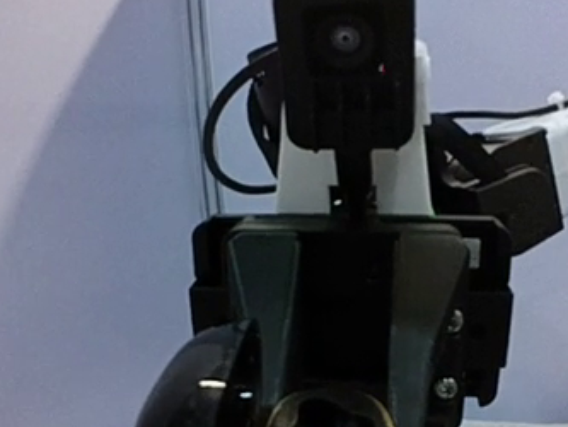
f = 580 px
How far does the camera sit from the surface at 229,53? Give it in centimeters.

100.0 cm

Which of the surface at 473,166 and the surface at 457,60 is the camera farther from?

the surface at 457,60

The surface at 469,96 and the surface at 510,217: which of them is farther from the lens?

the surface at 469,96

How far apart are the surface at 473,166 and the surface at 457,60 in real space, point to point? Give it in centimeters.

59.2 cm

